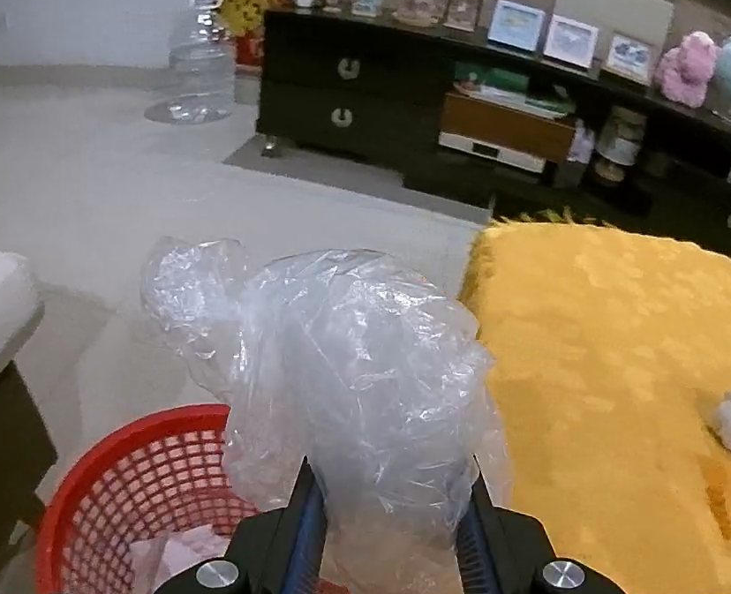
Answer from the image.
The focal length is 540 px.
Seen from the camera, the spot at pixel (479, 160) lies at a depth of 1.45 m.
The camera depth at the spot at pixel (608, 237) is 0.63 m.
Between the spot at pixel (608, 237) and the spot at pixel (445, 389), the distance is 0.61 m.
Comparing how far the spot at pixel (208, 305) and the spot at pixel (445, 389) are from the camera, the farther is the spot at pixel (208, 305).
The camera is separated from the spot at pixel (664, 29) by 1.39 m.
The camera depth at the spot at pixel (711, 240) is 1.26 m.
In camera coordinates, the spot at pixel (608, 153) has a depth of 1.47 m.
The distance separating the spot at pixel (479, 160) and the spot at pixel (608, 153) is roughly 0.41 m.
